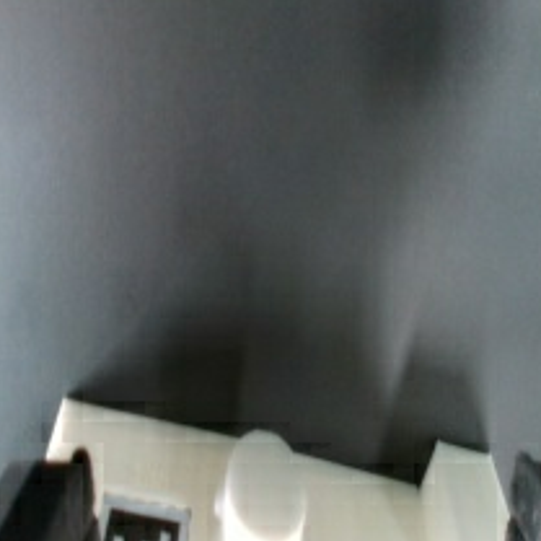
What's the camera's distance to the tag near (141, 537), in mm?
113 millimeters
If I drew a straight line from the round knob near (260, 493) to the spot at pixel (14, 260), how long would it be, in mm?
75 millimeters
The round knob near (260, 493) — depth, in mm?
97 millimeters
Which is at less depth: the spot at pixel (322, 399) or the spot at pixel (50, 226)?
the spot at pixel (50, 226)
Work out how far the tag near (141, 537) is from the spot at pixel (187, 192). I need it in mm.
55 millimeters
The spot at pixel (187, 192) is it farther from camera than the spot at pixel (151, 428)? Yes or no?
no
